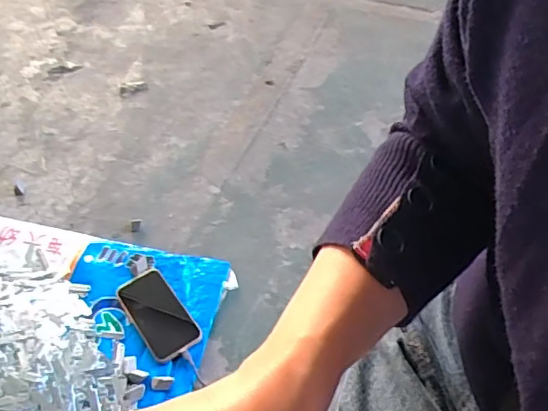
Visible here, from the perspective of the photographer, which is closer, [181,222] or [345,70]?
[181,222]

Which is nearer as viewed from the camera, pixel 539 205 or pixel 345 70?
pixel 539 205

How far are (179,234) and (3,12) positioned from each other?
2.965ft

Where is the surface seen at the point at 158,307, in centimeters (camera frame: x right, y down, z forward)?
(-17.0, 15.1, 81.2)

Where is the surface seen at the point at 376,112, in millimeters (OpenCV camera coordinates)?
(205, -185, 1101)

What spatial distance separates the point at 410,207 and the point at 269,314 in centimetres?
57.5

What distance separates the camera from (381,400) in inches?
13.06

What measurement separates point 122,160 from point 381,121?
50.5 centimetres

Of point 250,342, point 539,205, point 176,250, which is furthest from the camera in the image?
point 176,250

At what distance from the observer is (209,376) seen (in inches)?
29.66

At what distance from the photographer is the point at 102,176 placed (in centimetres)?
101.1

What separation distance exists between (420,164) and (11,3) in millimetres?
1459

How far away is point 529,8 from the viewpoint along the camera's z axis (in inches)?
6.74

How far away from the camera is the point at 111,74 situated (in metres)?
1.201

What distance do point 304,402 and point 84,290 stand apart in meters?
0.696

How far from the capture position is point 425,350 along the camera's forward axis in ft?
1.112

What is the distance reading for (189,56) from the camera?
4.037ft

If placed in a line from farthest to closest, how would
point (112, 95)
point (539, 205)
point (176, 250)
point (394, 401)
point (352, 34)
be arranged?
1. point (352, 34)
2. point (112, 95)
3. point (176, 250)
4. point (394, 401)
5. point (539, 205)

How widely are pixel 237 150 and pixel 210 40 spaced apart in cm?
36.5

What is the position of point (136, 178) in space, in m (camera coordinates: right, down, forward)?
(-0.250, -0.049, 1.004)

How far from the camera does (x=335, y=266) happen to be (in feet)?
0.865

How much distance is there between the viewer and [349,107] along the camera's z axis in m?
1.112

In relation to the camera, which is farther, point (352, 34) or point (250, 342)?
point (352, 34)
